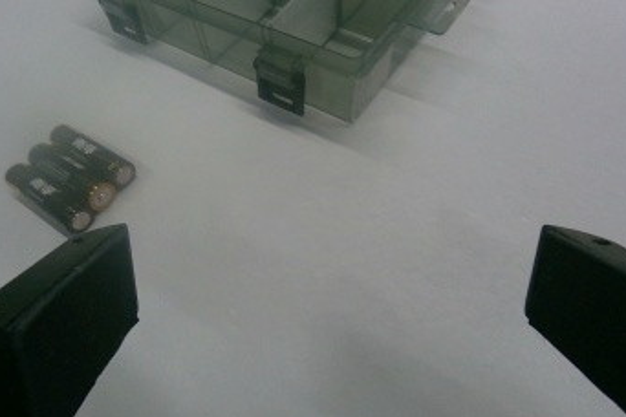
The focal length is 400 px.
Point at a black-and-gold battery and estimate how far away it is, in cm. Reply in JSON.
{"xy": [52, 196], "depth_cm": 18.2}
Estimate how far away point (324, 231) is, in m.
0.174
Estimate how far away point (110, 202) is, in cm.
19.0
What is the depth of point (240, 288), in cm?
16.5
